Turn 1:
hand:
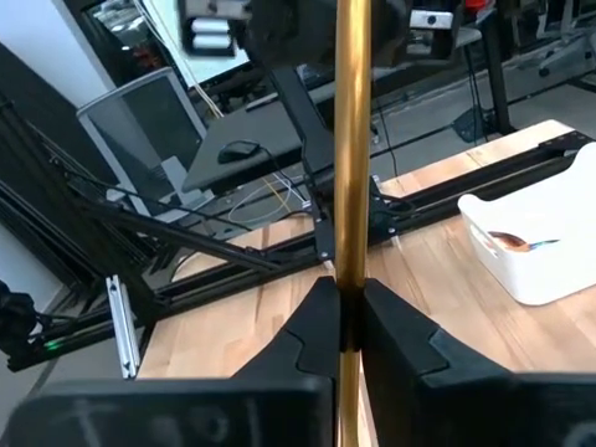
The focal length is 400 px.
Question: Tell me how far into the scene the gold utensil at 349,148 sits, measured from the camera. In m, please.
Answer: Approx. 0.09 m.

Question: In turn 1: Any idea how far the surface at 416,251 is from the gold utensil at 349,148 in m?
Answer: Approx. 0.51 m.

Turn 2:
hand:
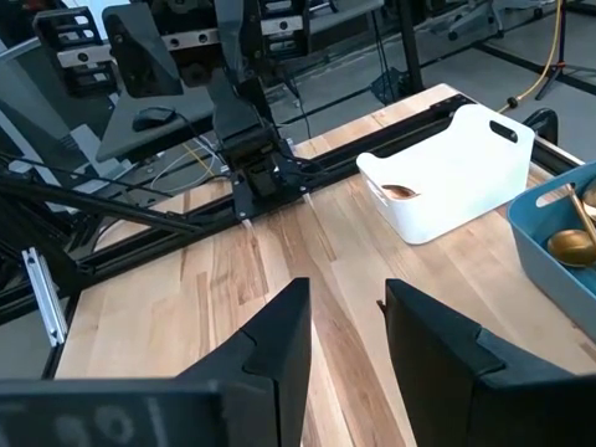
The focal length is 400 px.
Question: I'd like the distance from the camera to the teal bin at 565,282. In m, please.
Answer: Approx. 0.33 m.

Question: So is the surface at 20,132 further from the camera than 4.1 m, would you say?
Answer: Nope.

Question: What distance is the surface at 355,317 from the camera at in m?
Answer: Approx. 0.46 m.

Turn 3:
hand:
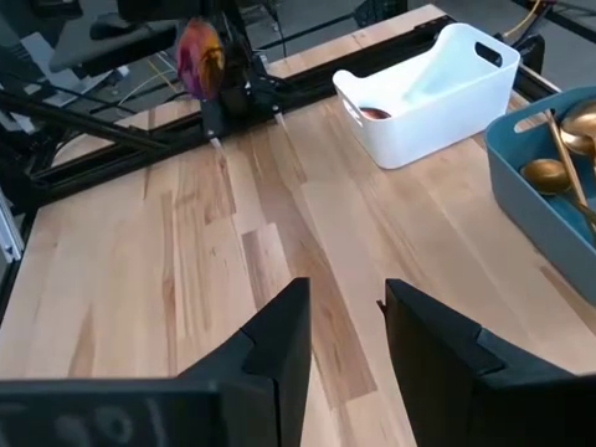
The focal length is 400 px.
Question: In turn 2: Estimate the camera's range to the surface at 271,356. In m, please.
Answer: Approx. 0.06 m.

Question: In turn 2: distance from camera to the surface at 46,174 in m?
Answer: Approx. 1.83 m.

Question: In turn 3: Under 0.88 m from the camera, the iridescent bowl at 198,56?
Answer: Yep.

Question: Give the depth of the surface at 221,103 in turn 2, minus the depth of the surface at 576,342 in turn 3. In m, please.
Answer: 0.29 m.

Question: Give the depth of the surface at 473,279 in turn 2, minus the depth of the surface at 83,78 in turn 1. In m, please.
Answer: -2.64 m.

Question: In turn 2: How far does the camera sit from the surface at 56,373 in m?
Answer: Approx. 0.56 m.

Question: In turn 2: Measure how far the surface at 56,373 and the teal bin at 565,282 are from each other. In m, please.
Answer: Approx. 0.62 m.

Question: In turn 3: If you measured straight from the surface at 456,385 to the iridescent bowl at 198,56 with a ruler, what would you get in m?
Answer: Approx. 0.55 m.

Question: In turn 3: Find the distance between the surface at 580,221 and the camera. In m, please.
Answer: Approx. 0.37 m.

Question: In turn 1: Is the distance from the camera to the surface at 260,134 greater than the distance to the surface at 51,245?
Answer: Nope.

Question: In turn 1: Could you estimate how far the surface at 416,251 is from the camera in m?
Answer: Approx. 0.57 m.

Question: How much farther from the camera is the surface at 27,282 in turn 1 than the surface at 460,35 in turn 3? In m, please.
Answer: 2.22 m.

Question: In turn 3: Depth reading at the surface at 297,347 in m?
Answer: Approx. 0.08 m.

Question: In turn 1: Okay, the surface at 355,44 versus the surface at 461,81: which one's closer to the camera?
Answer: The surface at 355,44.

